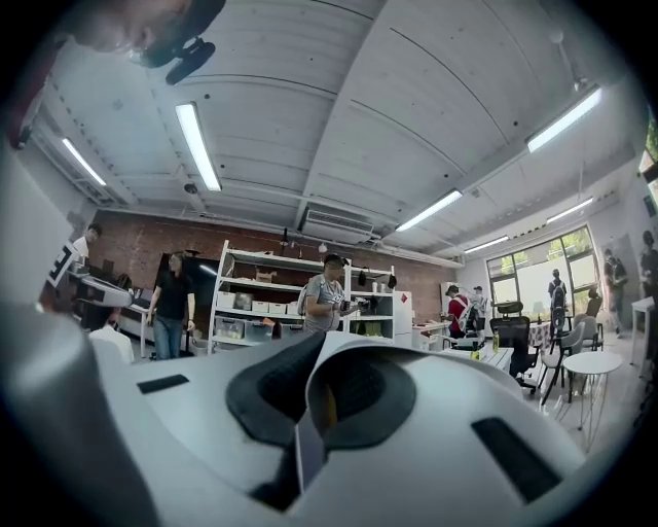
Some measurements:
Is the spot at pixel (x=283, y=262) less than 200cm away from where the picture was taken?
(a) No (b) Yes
(a)
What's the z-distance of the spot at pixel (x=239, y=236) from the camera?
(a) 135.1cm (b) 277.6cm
(b)
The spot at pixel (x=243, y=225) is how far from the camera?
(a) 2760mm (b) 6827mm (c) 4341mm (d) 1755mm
(a)
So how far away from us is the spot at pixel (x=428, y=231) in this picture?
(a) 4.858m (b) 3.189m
(b)
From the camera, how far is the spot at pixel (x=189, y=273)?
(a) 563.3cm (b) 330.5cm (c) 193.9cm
(c)
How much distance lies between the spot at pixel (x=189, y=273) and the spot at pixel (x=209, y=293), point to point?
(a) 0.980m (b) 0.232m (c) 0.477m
(c)
